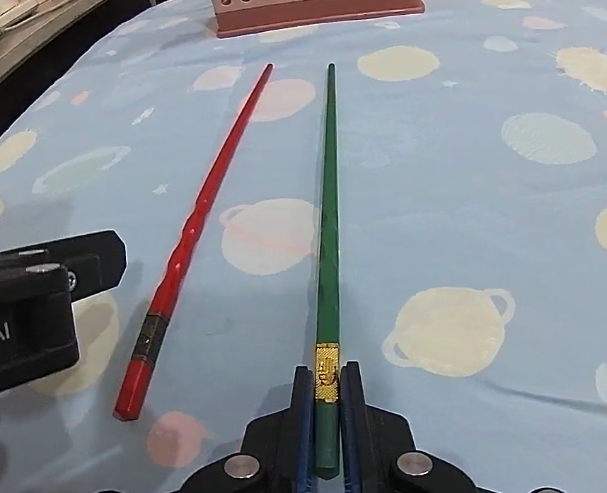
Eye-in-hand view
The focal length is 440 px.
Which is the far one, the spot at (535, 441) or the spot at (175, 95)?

spot at (175, 95)

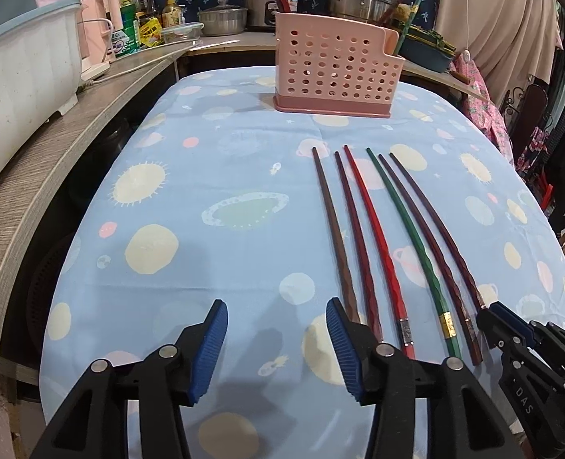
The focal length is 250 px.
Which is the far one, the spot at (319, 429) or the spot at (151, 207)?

spot at (151, 207)

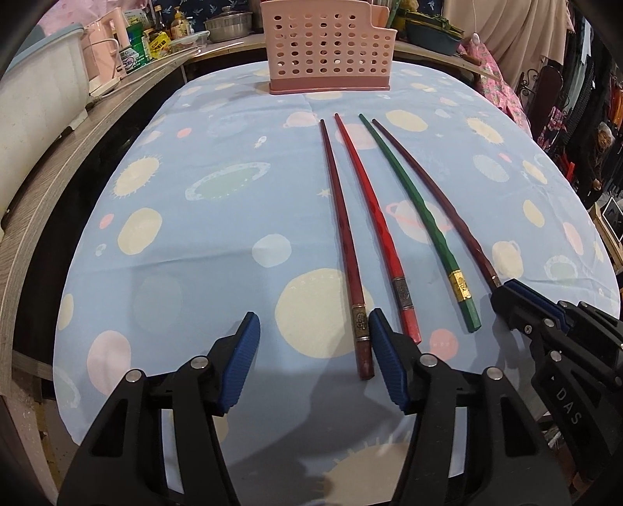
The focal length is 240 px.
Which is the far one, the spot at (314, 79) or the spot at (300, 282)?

spot at (314, 79)

